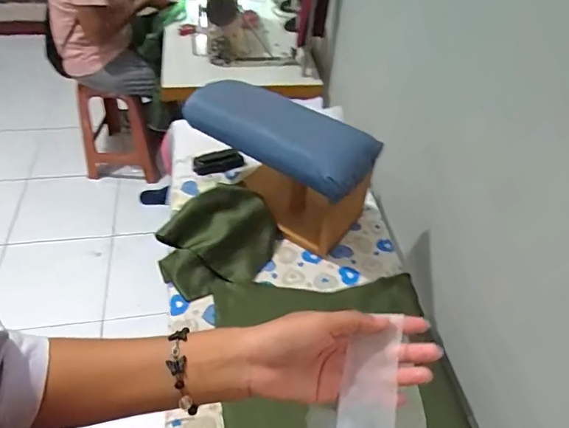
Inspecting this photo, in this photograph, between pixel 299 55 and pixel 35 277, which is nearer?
pixel 299 55

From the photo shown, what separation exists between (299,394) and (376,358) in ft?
0.235

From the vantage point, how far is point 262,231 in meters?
0.780

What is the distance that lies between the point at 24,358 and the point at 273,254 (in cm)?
47.8

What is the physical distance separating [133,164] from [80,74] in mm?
427

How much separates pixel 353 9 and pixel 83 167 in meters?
1.296

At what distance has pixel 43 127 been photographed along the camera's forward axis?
1879mm

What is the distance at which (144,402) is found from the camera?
1.147 feet

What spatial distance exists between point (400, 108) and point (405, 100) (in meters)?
0.032

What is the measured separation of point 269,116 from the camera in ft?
2.419

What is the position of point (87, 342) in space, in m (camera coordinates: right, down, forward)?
(-0.167, 0.108, 0.374)

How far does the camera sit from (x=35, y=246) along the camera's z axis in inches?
61.49

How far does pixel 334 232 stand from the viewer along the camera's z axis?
78.1cm

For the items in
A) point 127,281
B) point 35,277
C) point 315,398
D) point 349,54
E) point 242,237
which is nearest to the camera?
point 315,398

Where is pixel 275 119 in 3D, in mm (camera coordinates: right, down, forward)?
(-15, -156, 737)

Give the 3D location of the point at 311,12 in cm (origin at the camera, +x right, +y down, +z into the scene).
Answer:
(7.6, -56.7, 124.6)

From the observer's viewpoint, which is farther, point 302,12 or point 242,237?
point 302,12

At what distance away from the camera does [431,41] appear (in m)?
1.299

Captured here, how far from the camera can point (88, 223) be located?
1641 mm

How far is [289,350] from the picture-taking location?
0.356m

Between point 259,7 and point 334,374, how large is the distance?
173.4 cm

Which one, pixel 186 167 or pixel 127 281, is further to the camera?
pixel 127 281

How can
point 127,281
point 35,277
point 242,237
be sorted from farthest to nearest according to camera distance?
point 127,281, point 35,277, point 242,237
